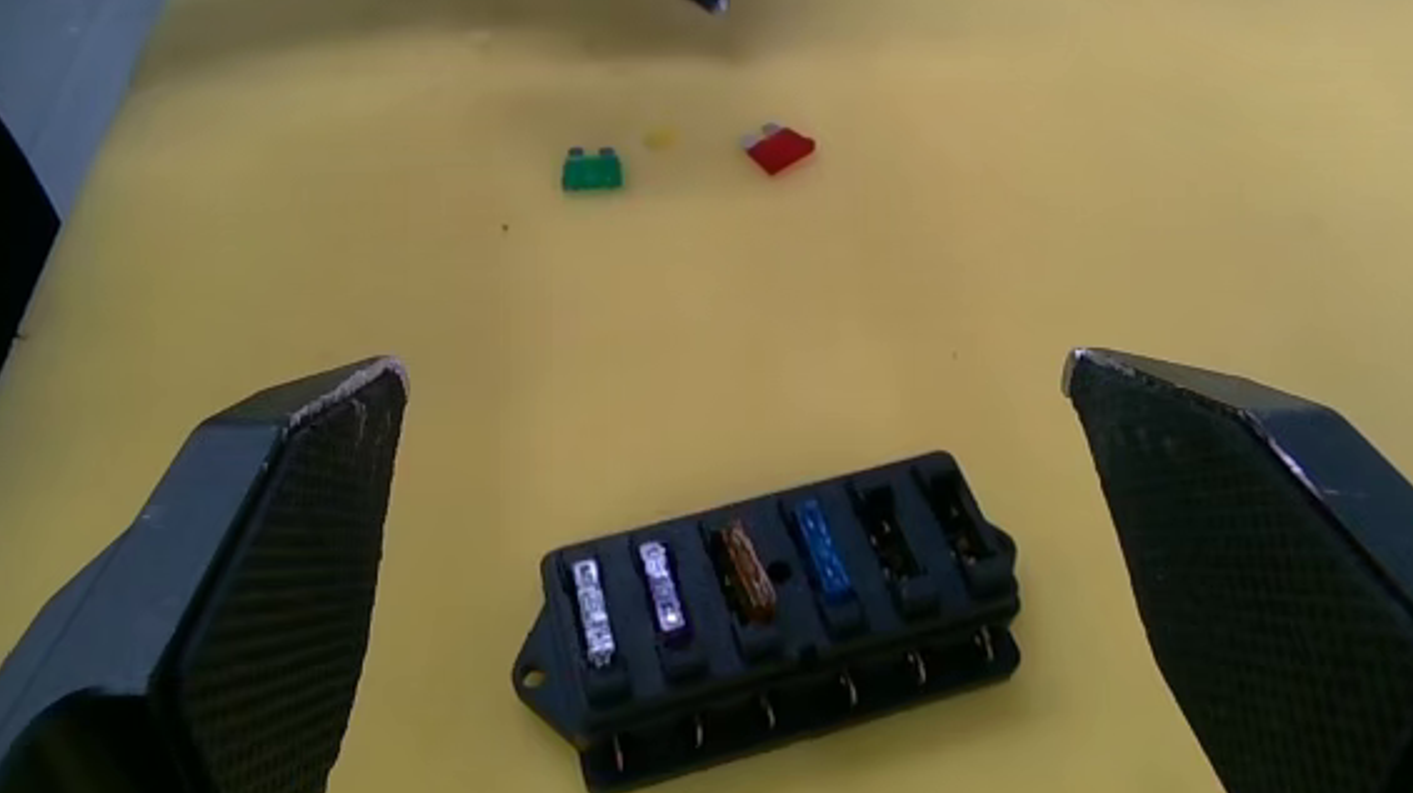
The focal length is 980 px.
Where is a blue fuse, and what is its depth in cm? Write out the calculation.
Location: (831, 574)
Opposite edges: (801, 504), (841, 602)
Apparent span = √((841 - 801)² + (602 - 504)²) = 106 px
Physical span ≈ 2.1 cm
Distance from the camera = focal length × physical span / apparent span = 980 × 2.1 / 106 = 19.4 cm
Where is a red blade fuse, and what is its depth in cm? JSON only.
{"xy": [776, 148], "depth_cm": 30.6}
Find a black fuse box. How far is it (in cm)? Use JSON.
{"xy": [696, 641], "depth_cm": 18.1}
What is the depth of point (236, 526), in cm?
6.5
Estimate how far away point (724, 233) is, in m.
0.287
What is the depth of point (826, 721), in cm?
19.1
